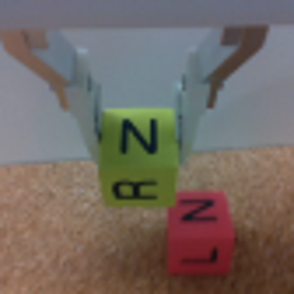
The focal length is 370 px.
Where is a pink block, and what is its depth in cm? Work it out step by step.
Pixel: (201, 232)
Endpoints: (201, 194), (201, 271)
Span in pixels = 271 − 194 = 77 px
Physical span ≈ 4.0 cm
Distance from the camera = focal length × physical span / span in pixels = 370 × 4.0 / 77 = 19.2 cm
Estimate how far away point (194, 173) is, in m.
0.26
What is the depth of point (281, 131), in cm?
28.2
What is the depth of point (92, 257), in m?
0.21
